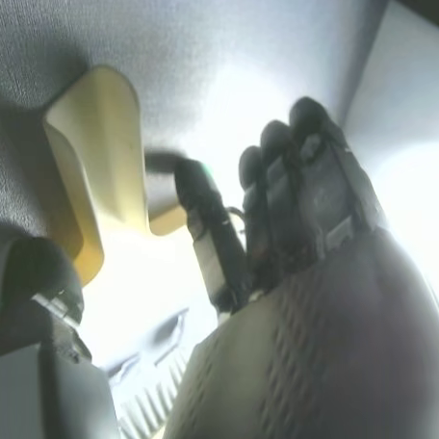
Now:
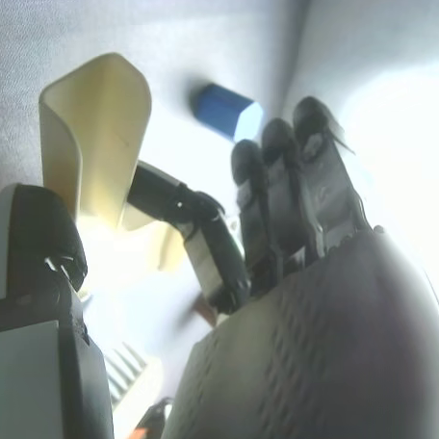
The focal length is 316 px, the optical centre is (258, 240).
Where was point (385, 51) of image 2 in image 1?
[421, 131]
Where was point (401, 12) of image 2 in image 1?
[435, 103]
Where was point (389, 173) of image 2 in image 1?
[422, 226]
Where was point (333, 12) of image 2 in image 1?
[377, 98]
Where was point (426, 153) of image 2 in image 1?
out of view
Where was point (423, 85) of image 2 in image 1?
out of view
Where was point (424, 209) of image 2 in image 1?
out of view
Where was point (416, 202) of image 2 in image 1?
out of view
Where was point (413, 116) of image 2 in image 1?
out of view
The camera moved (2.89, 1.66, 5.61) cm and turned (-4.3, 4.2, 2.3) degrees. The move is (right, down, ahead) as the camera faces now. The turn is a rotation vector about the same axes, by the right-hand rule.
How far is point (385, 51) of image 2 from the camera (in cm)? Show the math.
Match in image 1: (421, 131)
Lens distortion: small
Corrected for the turn = (421, 131) rotated by (4.3, -4.2, -2.3) degrees = (392, 102)
Parallax in y = 102 - 51 = 51 px
Pixels from centre = 102 - 240 = -138 px
Depth = (focal length · move down - pixels from centre · move ahead) / parallax = (316 · 1.66 - (-138) · 5.61) / 51 = (524.56 - (-774.18)) / 51 = 1298.74 / 51 = 25.5 cm
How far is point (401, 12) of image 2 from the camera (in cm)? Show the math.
Match in image 1: (435, 103)
Lens distortion: small
Corrected for the turn = (435, 103) rotated by (4.3, -4.2, -2.3) degrees = (405, 73)
Parallax in y = 73 - 12 = 61 px
Pixels from centre = 73 - 240 = -167 px
Depth = (focal length · move down - pixels from centre · move ahead) / parallax = (316 · 1.66 - (-167) · 5.61) / 61 = (524.56 - (-936.87)) / 61 = 1461.43 / 61 = 24.0 cm
